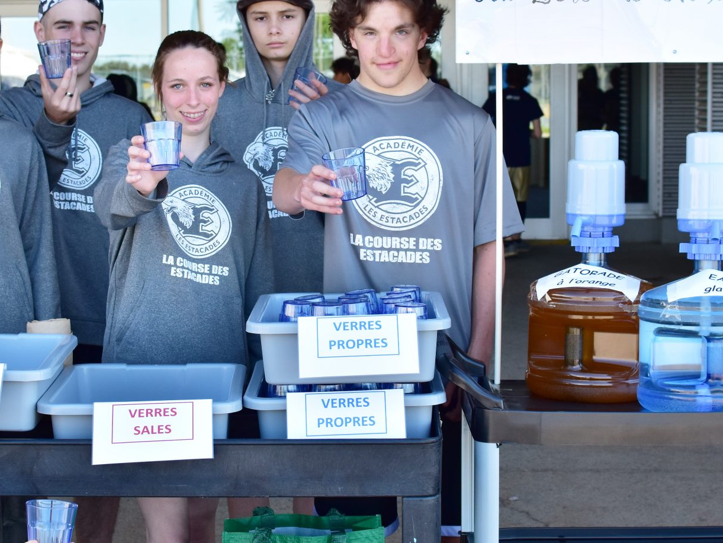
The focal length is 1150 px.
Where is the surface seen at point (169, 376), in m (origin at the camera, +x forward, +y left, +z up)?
(2.61, 0.44, -0.24)

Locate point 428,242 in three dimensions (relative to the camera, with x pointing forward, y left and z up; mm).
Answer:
(2918, -168, 74)

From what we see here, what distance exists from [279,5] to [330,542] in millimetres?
1655

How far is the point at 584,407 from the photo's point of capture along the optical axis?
2.48 m

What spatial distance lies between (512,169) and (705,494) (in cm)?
679

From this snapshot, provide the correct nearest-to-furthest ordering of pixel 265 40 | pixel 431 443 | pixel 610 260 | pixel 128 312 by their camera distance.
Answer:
pixel 431 443
pixel 128 312
pixel 265 40
pixel 610 260

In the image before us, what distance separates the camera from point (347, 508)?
294cm

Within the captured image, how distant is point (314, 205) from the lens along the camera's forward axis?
253 cm

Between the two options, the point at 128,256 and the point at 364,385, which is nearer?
the point at 364,385

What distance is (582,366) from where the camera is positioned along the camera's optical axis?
2.60 m

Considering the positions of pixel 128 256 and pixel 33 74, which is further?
pixel 33 74

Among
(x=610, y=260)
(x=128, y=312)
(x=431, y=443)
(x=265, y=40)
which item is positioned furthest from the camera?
(x=610, y=260)

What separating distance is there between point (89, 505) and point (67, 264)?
747 millimetres

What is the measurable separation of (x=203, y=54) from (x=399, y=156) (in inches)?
22.3

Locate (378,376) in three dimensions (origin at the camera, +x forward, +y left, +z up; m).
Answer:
(2.32, -0.03, -0.21)

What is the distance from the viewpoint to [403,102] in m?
2.95

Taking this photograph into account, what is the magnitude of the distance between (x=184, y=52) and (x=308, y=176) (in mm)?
565

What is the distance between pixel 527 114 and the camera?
11.2 metres

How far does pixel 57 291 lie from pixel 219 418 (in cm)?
106

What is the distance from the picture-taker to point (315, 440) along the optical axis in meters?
2.32

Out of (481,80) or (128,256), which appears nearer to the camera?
(128,256)

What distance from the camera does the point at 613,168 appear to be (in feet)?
8.39

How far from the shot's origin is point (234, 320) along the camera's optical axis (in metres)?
2.89
